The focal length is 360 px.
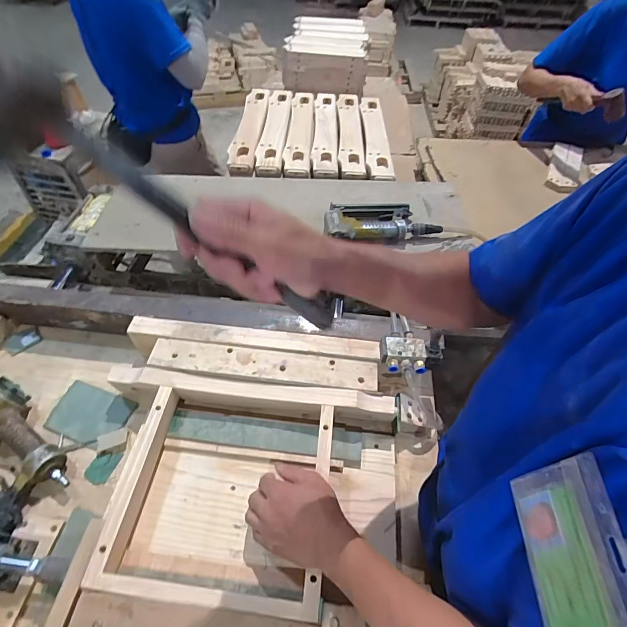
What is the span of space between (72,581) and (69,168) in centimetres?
199.1

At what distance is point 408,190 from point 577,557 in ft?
2.62

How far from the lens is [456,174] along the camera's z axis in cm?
116.4

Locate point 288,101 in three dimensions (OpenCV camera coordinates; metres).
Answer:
(-0.085, -0.718, 1.231)

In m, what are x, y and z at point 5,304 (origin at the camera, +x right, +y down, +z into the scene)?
(-0.612, -0.018, 0.723)

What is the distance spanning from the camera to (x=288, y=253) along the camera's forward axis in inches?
11.81

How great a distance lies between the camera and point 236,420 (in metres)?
0.62

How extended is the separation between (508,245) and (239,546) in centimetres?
52.0

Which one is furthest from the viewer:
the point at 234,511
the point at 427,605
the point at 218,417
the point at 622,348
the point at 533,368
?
the point at 218,417

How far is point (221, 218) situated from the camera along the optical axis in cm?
29.4

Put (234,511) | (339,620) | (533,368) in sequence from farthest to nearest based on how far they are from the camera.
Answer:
(234,511) > (339,620) > (533,368)

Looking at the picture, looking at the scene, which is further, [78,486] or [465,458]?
[78,486]

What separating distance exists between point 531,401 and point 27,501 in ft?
2.28

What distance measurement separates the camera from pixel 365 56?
4.305ft

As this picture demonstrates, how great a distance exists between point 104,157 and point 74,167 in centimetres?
202.0

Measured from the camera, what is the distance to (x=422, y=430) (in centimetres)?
65.2

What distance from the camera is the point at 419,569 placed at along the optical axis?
1.709ft

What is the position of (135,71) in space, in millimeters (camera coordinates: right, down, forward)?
(-582, -790, 1189)

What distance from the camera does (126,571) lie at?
488 millimetres

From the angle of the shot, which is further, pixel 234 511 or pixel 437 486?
pixel 234 511

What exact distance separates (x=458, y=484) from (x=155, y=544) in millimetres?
423

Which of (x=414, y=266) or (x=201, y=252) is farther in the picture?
(x=414, y=266)

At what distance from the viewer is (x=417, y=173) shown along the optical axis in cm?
137.4
